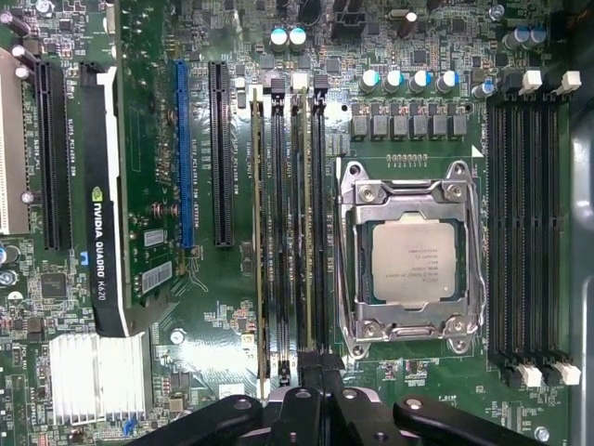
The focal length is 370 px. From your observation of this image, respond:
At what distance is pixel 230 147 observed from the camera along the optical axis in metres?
0.185

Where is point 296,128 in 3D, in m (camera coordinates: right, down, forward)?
(0.001, -0.051, 0.187)

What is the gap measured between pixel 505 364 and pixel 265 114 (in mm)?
177

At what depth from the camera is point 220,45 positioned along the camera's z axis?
185 mm

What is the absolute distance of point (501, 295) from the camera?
0.195 metres

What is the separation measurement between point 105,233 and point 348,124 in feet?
0.416

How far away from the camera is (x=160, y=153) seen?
14.6 centimetres

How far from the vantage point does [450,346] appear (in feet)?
0.644

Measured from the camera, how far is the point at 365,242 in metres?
0.187

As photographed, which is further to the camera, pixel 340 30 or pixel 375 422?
pixel 340 30

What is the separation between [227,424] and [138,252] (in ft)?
0.208

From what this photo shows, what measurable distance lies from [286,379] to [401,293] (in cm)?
7.4

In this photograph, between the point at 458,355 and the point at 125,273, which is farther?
the point at 458,355

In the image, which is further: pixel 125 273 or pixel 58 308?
pixel 58 308

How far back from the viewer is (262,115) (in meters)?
0.185

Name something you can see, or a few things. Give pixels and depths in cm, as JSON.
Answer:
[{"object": "black graphics card", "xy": [103, 187], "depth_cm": 11.7}, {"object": "black socket rails", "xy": [277, 232], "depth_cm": 18.8}, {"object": "finned silver heat sink", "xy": [97, 376], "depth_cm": 17.7}, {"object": "processor", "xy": [412, 260], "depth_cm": 18.7}]

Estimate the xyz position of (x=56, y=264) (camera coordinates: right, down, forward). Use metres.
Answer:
(-0.121, 0.018, 0.184)

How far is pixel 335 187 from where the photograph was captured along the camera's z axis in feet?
0.622
